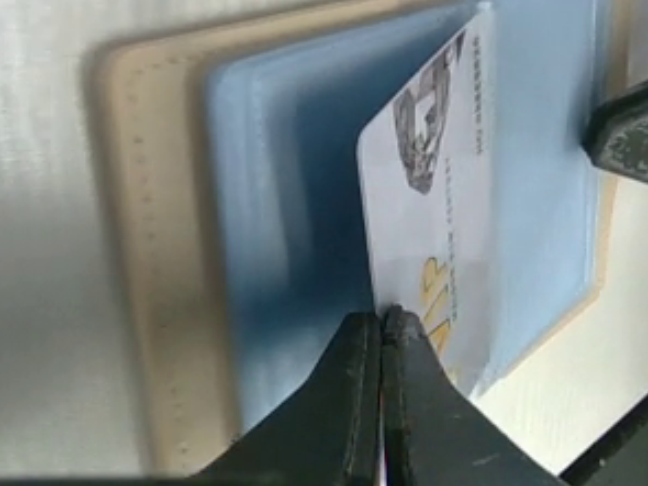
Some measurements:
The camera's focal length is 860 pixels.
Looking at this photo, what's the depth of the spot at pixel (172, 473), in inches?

Around 6 in.

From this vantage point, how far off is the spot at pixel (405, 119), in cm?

Around 15 cm.

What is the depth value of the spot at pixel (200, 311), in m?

Around 0.14 m.

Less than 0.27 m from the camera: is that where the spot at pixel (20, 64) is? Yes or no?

Yes.

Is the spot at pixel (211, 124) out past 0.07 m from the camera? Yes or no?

Yes.

